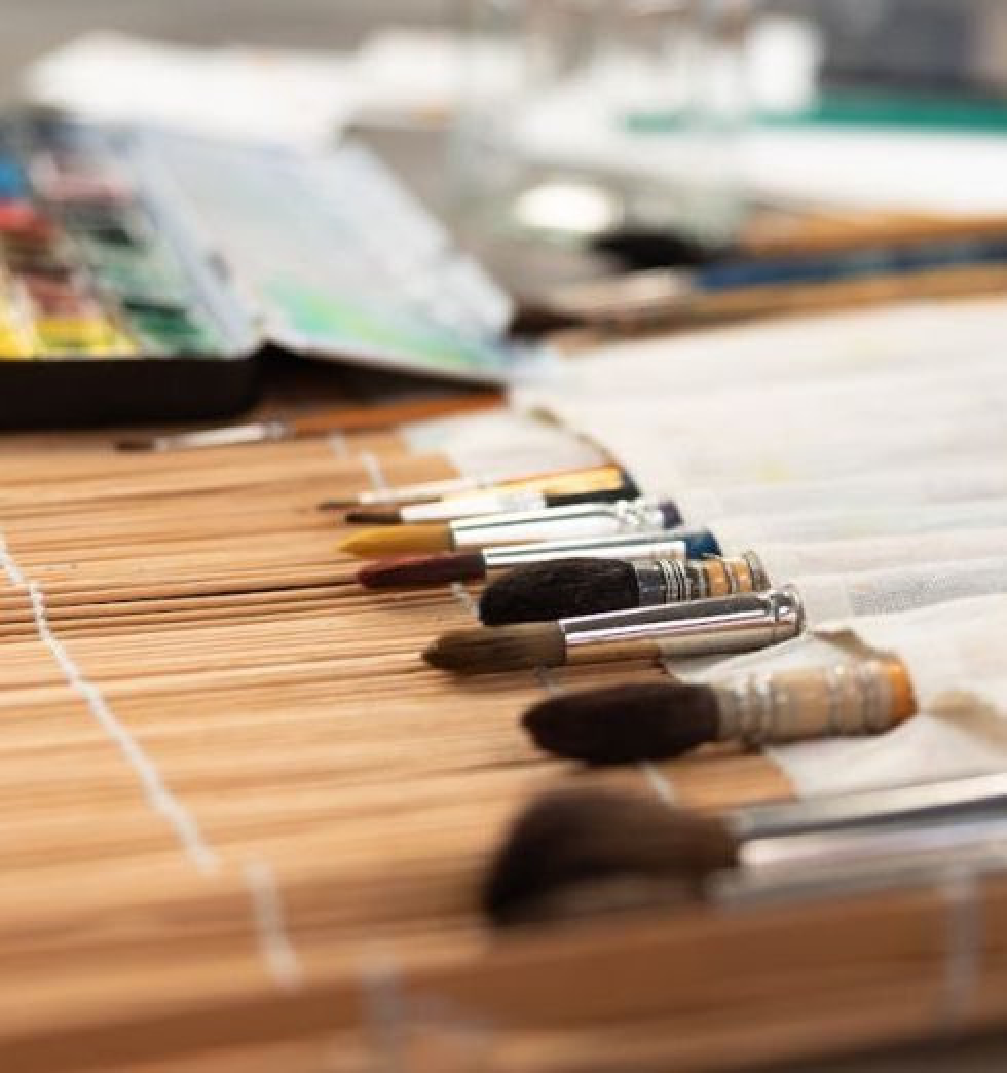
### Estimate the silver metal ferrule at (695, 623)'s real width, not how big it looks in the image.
9 mm

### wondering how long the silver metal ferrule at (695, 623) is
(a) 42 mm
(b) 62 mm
a

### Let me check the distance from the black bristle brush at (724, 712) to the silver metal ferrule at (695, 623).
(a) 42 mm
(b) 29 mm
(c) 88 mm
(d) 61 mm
a

